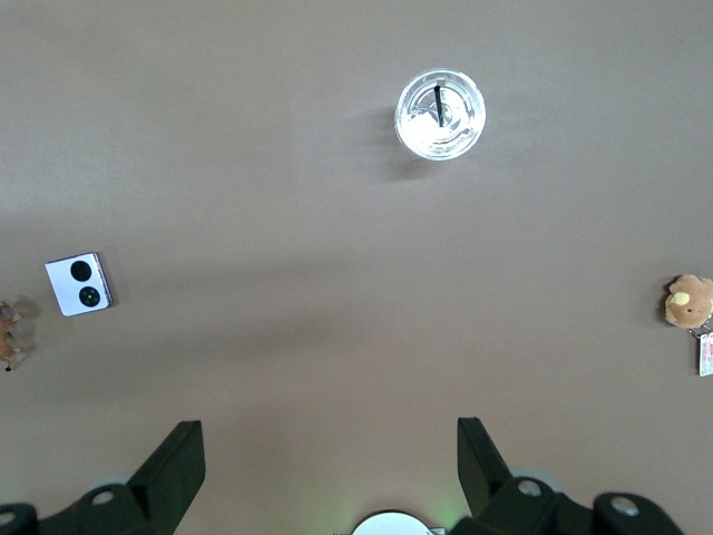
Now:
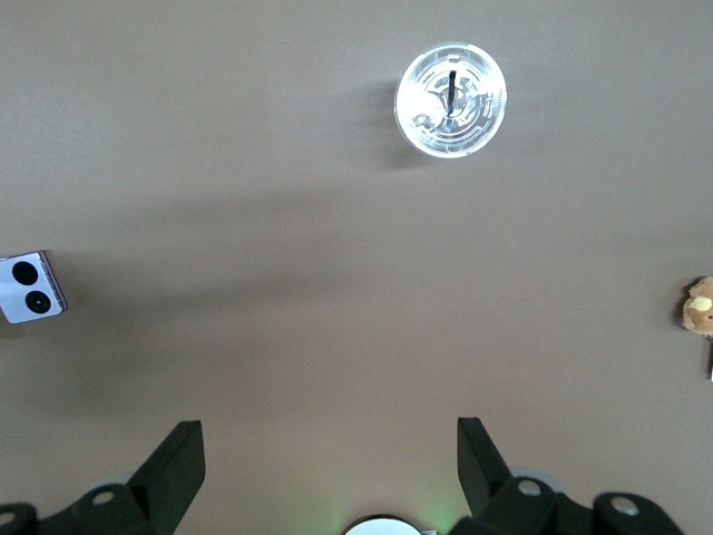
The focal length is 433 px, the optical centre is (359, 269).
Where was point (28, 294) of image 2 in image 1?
[81, 289]
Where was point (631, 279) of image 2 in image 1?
[614, 277]
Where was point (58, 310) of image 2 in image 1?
[105, 304]
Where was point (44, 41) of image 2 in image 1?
[113, 80]
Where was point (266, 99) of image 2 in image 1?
[290, 123]
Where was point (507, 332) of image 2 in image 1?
[503, 328]
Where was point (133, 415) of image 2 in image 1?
[163, 405]
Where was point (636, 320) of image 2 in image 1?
[623, 316]
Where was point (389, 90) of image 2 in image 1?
[392, 113]
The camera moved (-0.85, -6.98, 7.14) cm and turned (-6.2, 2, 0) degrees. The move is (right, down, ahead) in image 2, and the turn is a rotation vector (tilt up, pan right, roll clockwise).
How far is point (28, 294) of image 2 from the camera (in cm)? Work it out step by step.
Match in image 1: (81, 289)
Lens distortion: small
With the camera's turn undone = (81, 289) rotated by (6.2, -2, 0) degrees = (59, 242)
Shift in y = 242 - 294 = -52 px
Pixels from centre = 242 - 269 = -27 px
Depth = (focal length × move down - pixels from centre × move ahead) / shift = (433 × (-6.98) - (-27) × 7.14) / (-52) = (-3022.34 - (-192.78)) / (-52) = -2829.56 / (-52) = 54.4 cm
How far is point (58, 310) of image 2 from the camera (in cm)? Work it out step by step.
Match in image 1: (105, 304)
Lens distortion: small
With the camera's turn undone = (105, 304) rotated by (6.2, -2, 0) degrees = (85, 257)
Shift in y = 257 - 310 = -53 px
Pixels from centre = 257 - 269 = -12 px
Depth = (focal length × move down - pixels from centre × move ahead) / shift = (433 × (-6.98) - (-12) × 7.14) / (-53) = (-3022.34 - (-85.68)) / (-53) = -2936.66 / (-53) = 55.4 cm
